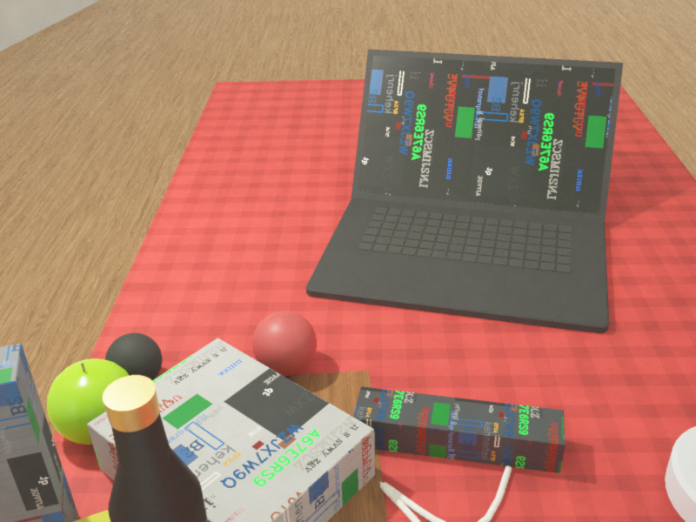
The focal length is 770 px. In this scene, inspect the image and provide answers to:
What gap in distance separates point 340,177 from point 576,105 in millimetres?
360

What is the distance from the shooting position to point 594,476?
68.2 cm

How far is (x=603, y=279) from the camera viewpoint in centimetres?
91.3

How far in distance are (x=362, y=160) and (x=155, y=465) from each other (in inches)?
27.58

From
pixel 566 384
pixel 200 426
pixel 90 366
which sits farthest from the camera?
pixel 566 384

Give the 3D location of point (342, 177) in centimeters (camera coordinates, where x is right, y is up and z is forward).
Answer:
(-0.9, 12.9, 118.3)

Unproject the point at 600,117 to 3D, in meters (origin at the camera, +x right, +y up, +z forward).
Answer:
(0.338, 0.191, 1.029)

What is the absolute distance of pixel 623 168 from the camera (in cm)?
118.1

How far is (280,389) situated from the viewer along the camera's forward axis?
2.299 feet

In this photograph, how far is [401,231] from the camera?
1.016 metres

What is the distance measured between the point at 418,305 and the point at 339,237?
0.175m

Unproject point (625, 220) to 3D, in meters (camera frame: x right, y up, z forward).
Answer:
(0.378, 0.055, 1.050)

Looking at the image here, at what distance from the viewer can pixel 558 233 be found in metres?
1.004

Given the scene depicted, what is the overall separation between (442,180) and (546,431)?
478mm

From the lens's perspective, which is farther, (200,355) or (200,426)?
(200,355)

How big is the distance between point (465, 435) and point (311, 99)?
3.012 ft

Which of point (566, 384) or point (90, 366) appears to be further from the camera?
point (566, 384)

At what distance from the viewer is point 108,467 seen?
68.5cm

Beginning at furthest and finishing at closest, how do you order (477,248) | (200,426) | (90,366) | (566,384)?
(477,248), (566,384), (90,366), (200,426)

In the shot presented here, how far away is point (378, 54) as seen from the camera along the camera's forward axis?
109.8 cm

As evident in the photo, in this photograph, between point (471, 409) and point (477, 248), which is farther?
point (477, 248)

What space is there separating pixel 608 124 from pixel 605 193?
9.2 centimetres

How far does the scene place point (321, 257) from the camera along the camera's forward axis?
38.21 inches
